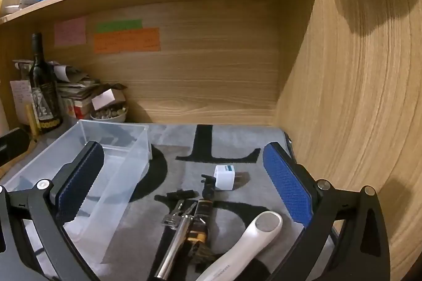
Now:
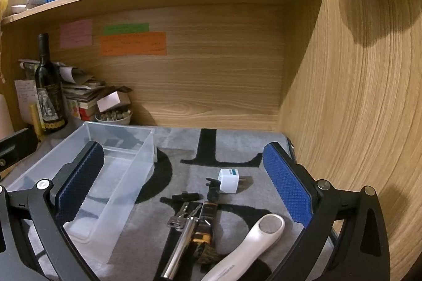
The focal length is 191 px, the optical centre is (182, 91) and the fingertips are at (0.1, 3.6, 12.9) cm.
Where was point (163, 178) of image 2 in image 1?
[158, 176]
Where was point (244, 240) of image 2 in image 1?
[241, 239]
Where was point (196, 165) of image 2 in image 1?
[191, 162]
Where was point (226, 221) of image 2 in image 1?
[222, 219]
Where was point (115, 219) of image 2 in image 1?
[109, 218]
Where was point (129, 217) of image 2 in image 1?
[123, 216]
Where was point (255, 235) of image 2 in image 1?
[251, 234]
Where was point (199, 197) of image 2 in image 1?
[194, 195]
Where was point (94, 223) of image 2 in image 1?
[86, 221]
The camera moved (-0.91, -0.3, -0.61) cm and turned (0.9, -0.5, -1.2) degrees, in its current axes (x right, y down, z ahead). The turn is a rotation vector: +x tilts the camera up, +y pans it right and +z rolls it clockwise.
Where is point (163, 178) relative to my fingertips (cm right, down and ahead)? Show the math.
Match in image 1: (158, 176)
Lens distortion: small
Corrected for the turn = (158, 176) rotated by (-0.9, 0.5, 1.2) degrees = (158, 179)
Shift in x = 158 - 163 = -5 px, too small to triangulate
Depth: about 32.2 cm
Right of the camera: about -3.5 cm
Down from the camera: about 16.0 cm
Offset = (right, down, depth) - fingertips = (-3.5, 16.0, 32.2) - (0.1, 3.6, 12.9) = (-3.6, 12.4, 19.3) cm
Between the fingers? no
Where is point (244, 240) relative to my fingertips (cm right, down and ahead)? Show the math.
Match in image 1: (241, 239)
Lens distortion: too large to triangulate
Depth: about 16.7 cm
Right of the camera: about 7.4 cm
Down from the camera: about 17.8 cm
Offset = (right, down, depth) - fingertips = (7.4, 17.8, 16.7) - (0.1, 3.6, 12.9) = (7.3, 14.2, 3.8) cm
Between the fingers? no
